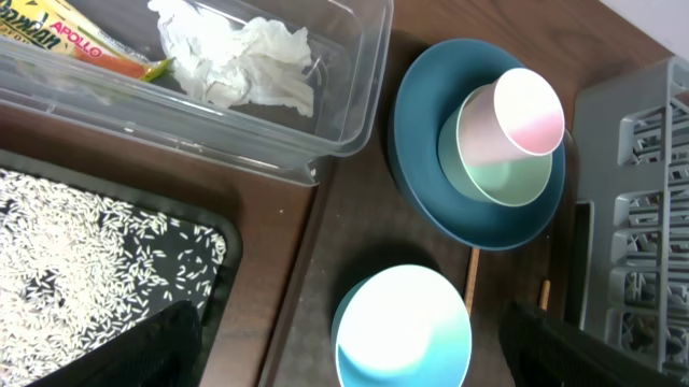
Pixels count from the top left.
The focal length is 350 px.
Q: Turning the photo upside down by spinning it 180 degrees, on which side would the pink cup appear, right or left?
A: Left.
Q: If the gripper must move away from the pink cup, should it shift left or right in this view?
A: Left.
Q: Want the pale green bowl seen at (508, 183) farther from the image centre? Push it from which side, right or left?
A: Left.
